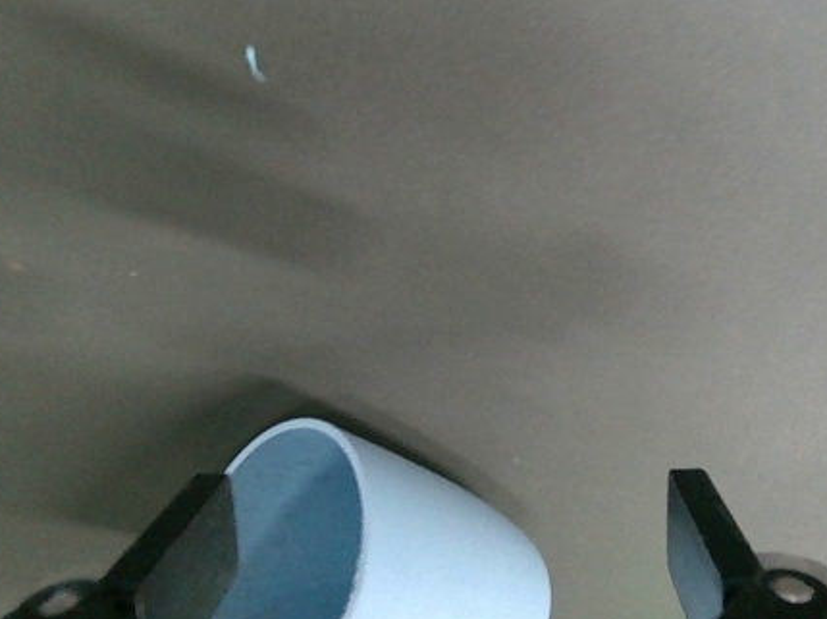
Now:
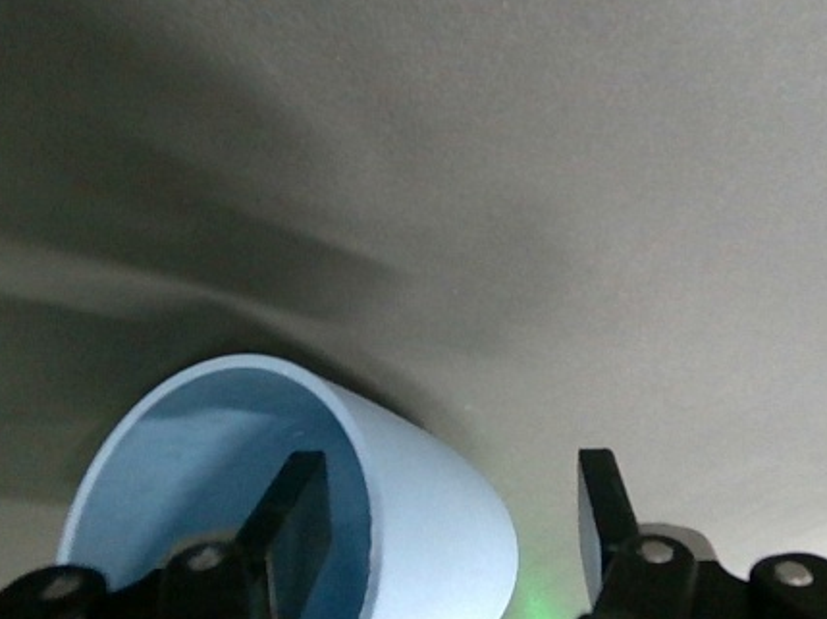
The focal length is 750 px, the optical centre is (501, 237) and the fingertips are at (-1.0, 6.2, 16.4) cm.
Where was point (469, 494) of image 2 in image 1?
[488, 537]
